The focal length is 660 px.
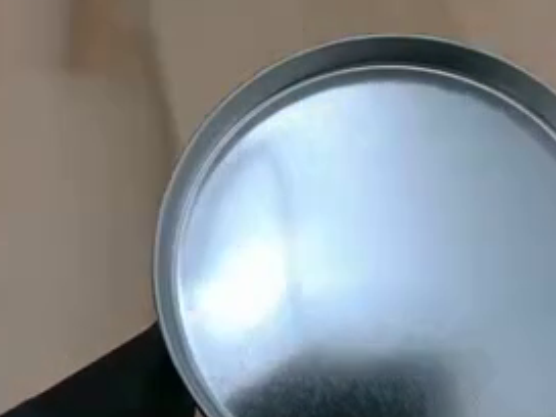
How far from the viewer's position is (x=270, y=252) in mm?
90

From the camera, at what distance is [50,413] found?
0.07m

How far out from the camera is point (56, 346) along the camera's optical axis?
0.841ft

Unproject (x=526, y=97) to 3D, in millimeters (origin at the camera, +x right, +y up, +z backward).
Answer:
(37, 16, -96)

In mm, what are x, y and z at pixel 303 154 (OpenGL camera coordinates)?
(4, 8, -95)

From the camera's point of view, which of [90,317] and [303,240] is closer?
[303,240]

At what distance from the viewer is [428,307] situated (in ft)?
0.29

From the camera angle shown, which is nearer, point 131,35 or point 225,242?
point 225,242

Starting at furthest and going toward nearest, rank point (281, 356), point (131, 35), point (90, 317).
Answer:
point (131, 35)
point (90, 317)
point (281, 356)

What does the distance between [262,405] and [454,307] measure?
28 mm

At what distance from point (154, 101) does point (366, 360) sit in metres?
0.24

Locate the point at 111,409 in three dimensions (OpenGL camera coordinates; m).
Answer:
(-0.018, -0.022, -0.073)

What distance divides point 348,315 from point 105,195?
8.42 inches

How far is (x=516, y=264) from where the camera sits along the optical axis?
0.291ft

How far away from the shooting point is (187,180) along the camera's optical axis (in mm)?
92

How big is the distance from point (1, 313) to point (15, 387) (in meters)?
0.03

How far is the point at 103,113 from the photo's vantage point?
0.30m

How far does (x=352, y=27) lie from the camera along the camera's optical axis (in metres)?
0.28

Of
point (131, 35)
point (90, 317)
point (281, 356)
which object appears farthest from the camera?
point (131, 35)

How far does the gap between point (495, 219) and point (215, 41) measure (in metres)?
0.20

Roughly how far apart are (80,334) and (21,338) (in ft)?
0.07

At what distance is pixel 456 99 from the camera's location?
9.7cm

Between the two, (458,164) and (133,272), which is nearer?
(458,164)
